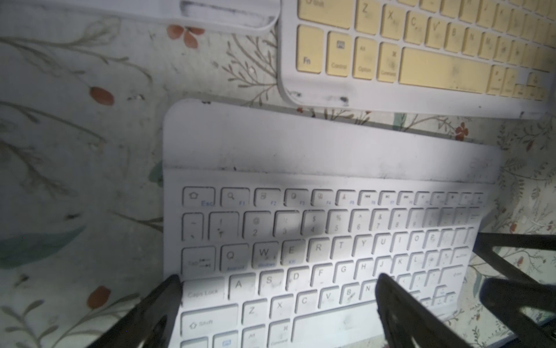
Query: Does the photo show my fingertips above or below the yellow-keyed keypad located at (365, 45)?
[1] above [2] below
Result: 2
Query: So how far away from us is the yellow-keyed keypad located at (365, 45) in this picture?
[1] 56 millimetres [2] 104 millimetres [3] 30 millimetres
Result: 2
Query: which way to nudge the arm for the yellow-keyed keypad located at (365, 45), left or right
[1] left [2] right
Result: 2
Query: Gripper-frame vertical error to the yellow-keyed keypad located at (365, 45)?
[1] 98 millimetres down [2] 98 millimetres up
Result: 2
